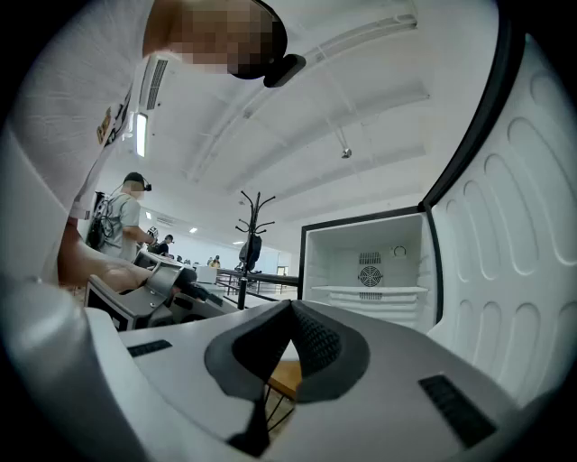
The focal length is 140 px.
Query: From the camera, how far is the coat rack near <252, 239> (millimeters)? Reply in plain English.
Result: Along the camera's viewing axis, the coat rack near <252, 239> is 830mm out.
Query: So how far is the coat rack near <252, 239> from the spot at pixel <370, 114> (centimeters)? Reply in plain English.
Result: As the crow flies, the coat rack near <252, 239> to the spot at pixel <370, 114> is 194.3cm.
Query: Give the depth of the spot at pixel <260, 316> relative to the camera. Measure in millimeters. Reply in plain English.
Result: From the lens, the spot at pixel <260, 316> is about 73mm away.
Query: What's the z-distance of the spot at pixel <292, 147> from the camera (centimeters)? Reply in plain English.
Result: The z-distance from the camera to the spot at pixel <292, 147> is 172.2cm.
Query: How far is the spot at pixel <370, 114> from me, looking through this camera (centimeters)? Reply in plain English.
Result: The range from the camera to the spot at pixel <370, 114> is 120.2cm.
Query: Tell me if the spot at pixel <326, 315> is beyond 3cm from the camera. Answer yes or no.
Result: Yes.
